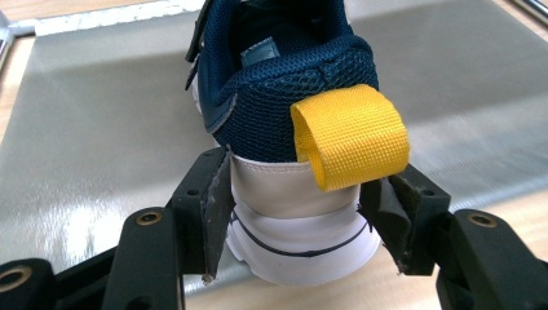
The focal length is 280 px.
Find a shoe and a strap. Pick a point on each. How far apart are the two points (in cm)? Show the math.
Shoe: pixel (284, 82), depth ≈ 8.1 cm
Strap: pixel (350, 132), depth ≈ 7.4 cm
Difference in the image plane ≈ 2.3 cm
Depth difference = 8.1 − 7.4 = 0.7 cm
Straight-line distance = √(difference in the image plane² + depth difference²) = √(2.3² + 0.7²) = 2.4 cm
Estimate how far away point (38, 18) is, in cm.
26.2
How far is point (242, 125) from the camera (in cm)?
9.0
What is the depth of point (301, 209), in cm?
10.0
